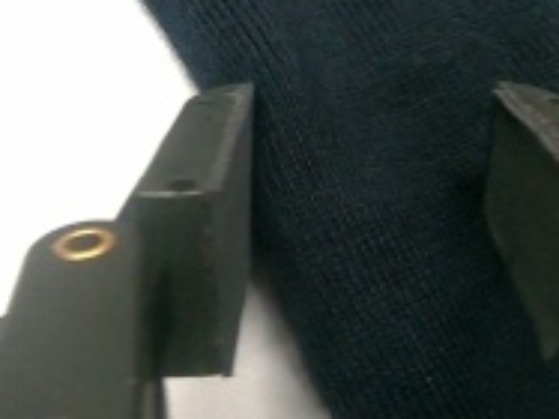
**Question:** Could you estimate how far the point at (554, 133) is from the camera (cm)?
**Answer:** Roughly 8.7 cm.

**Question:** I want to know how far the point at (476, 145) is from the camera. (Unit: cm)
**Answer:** Roughly 11.6 cm.

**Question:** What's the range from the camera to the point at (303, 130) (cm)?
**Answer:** Roughly 11.2 cm.

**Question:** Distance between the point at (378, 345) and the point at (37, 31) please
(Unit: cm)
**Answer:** Roughly 8.7 cm.

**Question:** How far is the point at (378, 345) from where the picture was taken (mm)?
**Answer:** Roughly 103 mm.

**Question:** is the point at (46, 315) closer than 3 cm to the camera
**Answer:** No.

